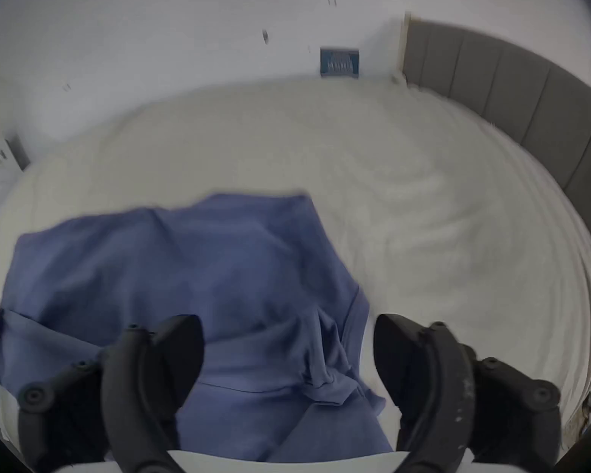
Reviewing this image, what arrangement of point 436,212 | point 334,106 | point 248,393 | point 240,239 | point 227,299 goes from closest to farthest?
point 248,393
point 227,299
point 240,239
point 436,212
point 334,106

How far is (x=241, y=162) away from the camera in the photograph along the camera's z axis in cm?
30.2

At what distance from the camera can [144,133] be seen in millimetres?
414

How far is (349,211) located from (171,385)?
0.227 metres

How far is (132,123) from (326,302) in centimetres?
73.7

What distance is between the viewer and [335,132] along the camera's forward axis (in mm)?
347

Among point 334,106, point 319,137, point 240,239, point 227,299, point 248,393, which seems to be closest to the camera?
point 248,393

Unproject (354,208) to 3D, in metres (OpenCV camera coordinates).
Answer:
(0.069, -0.032, 0.243)

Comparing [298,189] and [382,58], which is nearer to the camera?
[298,189]

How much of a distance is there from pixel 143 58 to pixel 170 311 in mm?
971

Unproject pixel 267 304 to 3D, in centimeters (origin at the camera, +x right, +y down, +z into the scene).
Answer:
(-2.3, 5.9, 17.9)

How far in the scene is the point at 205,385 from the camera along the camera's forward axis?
0.138 metres

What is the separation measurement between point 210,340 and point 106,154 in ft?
1.733

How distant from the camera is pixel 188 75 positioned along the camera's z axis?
62.6 cm

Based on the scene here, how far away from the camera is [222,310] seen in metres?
0.174

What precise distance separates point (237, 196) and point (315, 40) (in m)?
0.833

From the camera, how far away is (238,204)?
0.227 m

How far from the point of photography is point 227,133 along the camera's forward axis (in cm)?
36.4

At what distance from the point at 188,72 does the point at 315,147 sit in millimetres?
744

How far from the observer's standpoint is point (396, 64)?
2.226 feet

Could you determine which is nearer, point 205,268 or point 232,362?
point 232,362

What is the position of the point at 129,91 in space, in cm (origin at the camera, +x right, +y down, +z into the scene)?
(-71.1, -60.3, 58.5)

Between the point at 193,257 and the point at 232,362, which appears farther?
the point at 193,257
